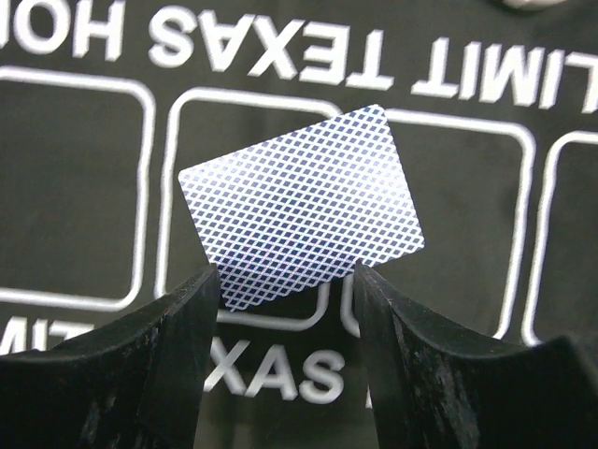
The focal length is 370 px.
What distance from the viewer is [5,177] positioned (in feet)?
0.49

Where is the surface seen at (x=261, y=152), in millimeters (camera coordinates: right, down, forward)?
(-16, -30, 150)

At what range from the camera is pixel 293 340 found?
0.16 meters

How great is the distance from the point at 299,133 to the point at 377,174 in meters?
0.04

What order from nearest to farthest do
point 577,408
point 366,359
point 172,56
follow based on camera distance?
point 577,408
point 366,359
point 172,56

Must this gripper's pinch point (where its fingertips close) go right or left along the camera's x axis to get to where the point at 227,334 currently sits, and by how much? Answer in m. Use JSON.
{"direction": "left", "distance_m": 0.025}

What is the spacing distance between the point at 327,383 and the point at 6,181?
0.526 feet

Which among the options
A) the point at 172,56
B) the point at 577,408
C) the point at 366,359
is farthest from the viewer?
the point at 172,56

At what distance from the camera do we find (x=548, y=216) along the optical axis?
15.4 centimetres

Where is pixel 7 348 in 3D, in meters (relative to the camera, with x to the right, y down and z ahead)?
(-0.126, 0.052, 0.155)

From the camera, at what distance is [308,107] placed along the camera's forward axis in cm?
15.0

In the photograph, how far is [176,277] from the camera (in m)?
0.15

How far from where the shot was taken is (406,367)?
0.08m

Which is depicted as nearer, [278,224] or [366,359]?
[366,359]

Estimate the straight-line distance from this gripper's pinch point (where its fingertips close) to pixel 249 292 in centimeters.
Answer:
1.8

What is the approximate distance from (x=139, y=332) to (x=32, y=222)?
10.6 centimetres

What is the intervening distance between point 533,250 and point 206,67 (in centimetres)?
15.7

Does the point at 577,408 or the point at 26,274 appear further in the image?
the point at 26,274

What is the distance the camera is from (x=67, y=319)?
0.15 metres

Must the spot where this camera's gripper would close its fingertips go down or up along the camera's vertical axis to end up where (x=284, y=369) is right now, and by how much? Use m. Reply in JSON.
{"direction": "down", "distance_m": 0.042}

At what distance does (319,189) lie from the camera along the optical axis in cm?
15.0

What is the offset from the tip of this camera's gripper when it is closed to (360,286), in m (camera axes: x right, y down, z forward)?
(0.028, 0.003, -0.012)

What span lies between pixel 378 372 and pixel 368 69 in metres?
0.12

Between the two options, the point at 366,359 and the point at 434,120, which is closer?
the point at 366,359

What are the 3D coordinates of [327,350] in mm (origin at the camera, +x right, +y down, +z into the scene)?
(11, 53, 157)

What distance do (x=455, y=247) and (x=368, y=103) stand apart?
0.07 m

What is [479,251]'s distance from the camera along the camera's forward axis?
15.5cm
